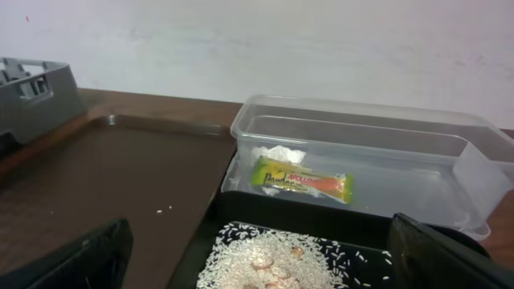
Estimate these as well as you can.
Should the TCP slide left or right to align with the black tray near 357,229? Right.
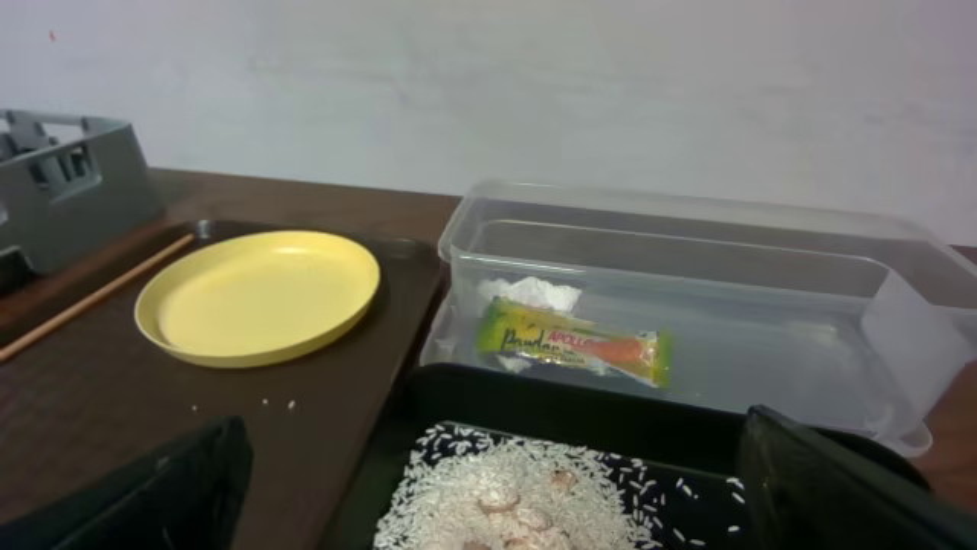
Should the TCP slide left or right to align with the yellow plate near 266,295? Left.
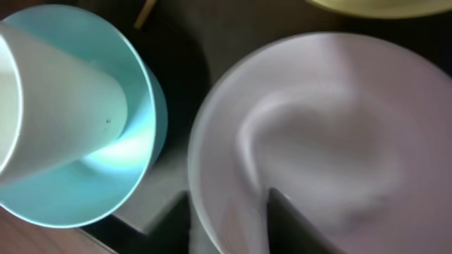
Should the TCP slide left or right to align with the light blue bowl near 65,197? Left.
